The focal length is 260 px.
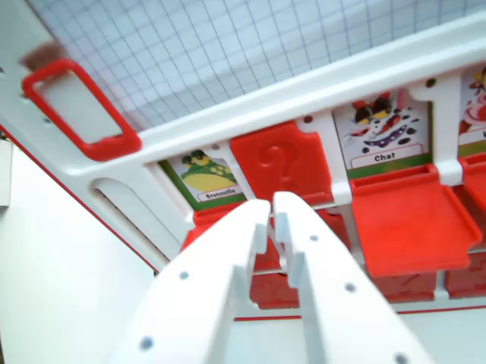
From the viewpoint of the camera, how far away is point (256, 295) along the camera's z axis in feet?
0.470

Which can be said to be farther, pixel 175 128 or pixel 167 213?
pixel 167 213

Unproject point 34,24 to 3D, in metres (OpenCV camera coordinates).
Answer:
(-0.055, -0.039, 0.069)

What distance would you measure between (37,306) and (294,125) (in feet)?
0.984

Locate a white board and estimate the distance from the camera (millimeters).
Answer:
(319, 83), 70 millimeters

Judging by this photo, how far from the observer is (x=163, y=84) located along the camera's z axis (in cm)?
7.7

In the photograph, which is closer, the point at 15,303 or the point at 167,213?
the point at 167,213

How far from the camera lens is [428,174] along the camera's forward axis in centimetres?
8.0

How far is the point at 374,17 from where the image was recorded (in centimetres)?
6.0

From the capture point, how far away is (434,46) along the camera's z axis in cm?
6.1

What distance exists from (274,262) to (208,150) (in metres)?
0.066

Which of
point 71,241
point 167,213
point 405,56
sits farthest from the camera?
point 71,241

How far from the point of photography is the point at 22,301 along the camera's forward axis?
253mm

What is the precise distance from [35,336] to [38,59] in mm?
278

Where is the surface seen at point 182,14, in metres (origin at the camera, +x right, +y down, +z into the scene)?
(-0.015, -0.038, 0.064)

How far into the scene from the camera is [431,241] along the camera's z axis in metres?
0.067

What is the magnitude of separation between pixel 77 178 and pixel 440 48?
12.0 cm

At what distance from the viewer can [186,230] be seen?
4.45 inches
